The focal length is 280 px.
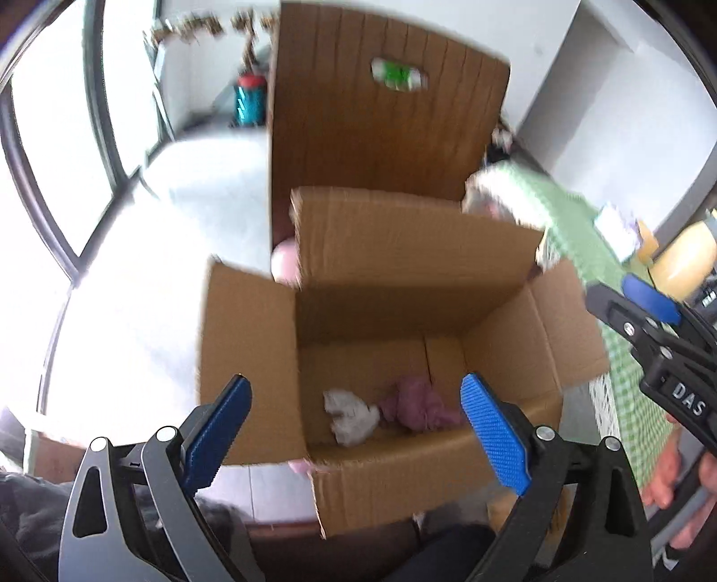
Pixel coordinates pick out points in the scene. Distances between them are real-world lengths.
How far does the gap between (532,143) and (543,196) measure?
3816 mm

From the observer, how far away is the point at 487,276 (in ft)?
1.019

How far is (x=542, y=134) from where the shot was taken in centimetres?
254.5

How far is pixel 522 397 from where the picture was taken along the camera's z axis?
0.320 meters

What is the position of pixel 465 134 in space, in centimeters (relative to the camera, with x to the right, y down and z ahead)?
(19.4, -29.1, 39.3)

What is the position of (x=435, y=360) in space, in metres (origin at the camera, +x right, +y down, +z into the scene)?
(0.136, 0.101, 0.444)

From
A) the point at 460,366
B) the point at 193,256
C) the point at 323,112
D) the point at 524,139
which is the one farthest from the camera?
the point at 524,139

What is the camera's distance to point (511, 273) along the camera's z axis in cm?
31.8

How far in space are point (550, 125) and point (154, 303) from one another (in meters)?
4.314

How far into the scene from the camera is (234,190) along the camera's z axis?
1.285 metres

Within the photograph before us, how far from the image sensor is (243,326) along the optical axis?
0.641 ft

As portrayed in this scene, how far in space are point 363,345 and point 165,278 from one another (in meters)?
0.952

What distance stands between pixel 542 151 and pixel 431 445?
4016 millimetres

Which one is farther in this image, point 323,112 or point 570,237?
point 323,112

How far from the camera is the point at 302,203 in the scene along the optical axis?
8.61 inches

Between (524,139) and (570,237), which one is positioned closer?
(570,237)

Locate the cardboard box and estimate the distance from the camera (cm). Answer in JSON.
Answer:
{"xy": [501, 358], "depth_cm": 37.1}

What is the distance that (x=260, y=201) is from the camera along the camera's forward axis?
4.200 feet
